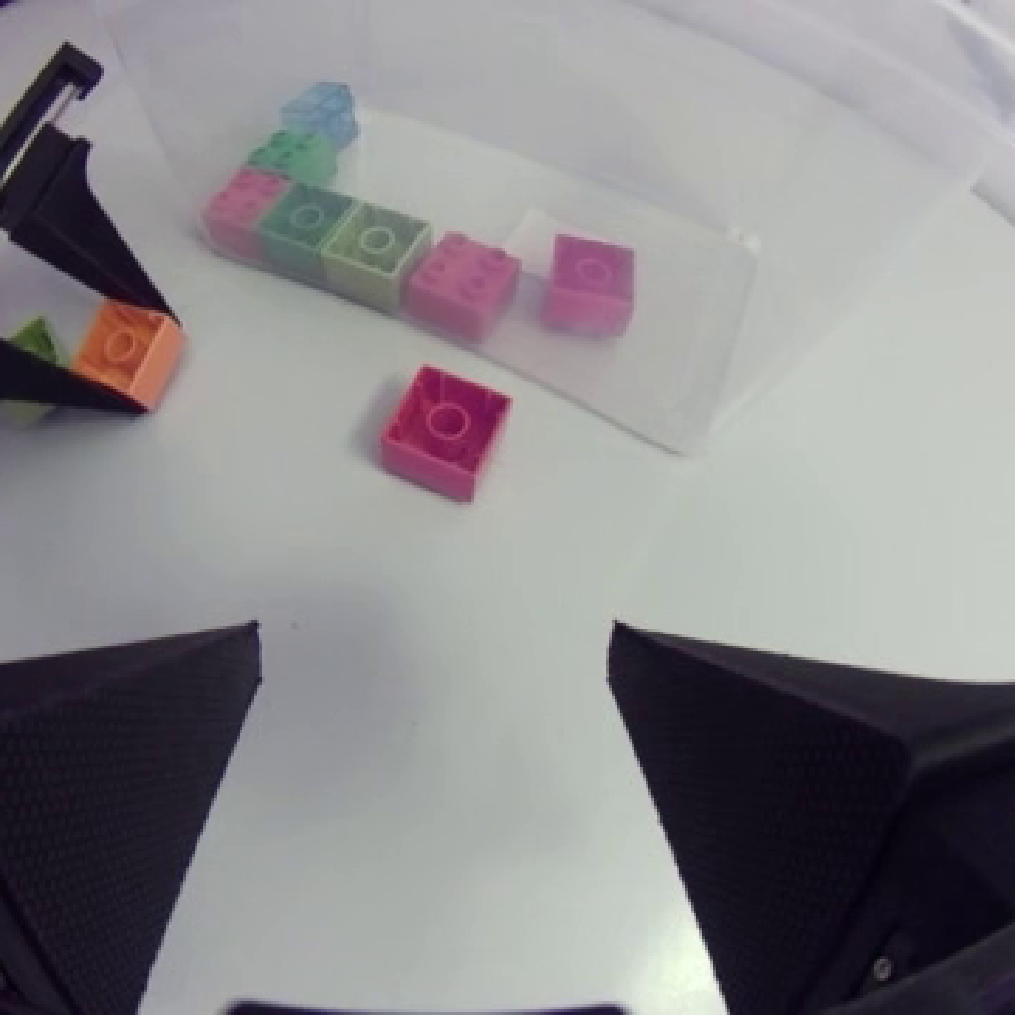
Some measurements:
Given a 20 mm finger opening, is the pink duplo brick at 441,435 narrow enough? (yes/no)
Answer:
No
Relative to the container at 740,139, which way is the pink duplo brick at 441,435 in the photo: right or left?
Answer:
left
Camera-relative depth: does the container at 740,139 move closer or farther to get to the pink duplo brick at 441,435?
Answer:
farther
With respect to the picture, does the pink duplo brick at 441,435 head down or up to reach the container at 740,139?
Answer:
up
